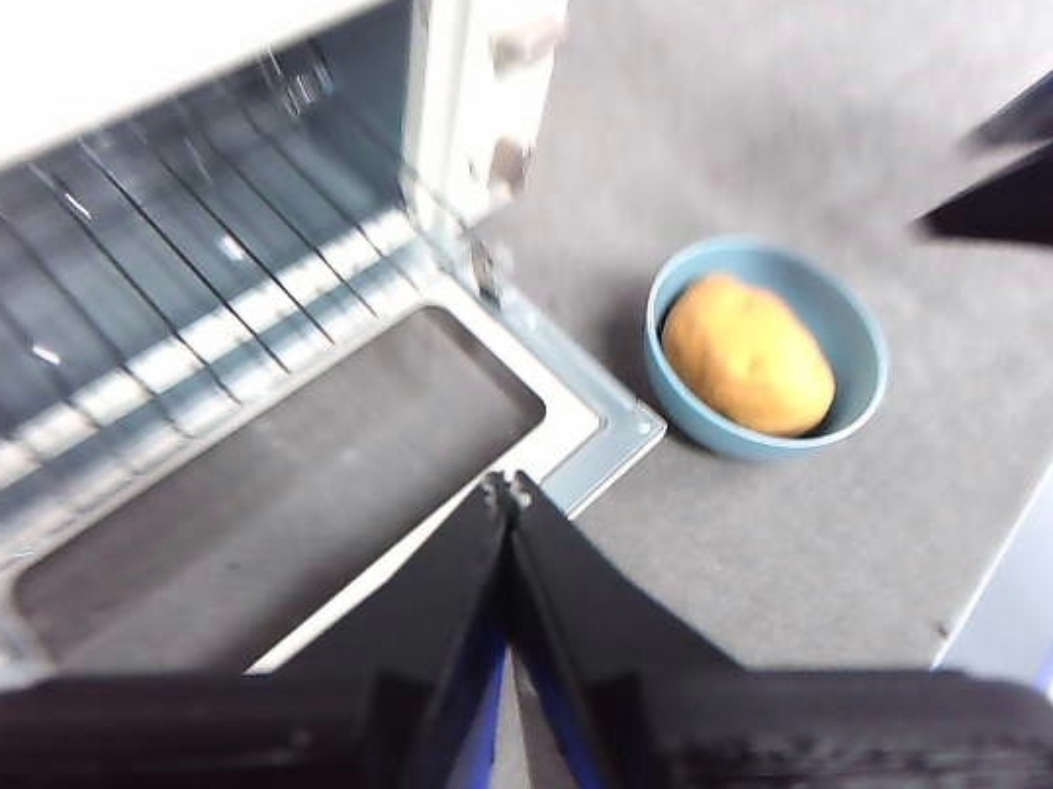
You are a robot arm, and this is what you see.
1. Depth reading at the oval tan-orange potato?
43.3 centimetres.
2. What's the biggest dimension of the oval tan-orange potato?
9.2 centimetres.
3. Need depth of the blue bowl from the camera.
46.8 centimetres.
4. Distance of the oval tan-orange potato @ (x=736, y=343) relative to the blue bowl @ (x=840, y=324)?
7.3 centimetres.
